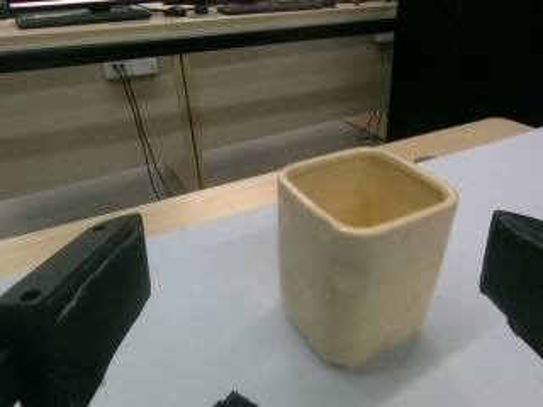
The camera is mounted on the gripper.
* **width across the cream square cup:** 3.8 inches
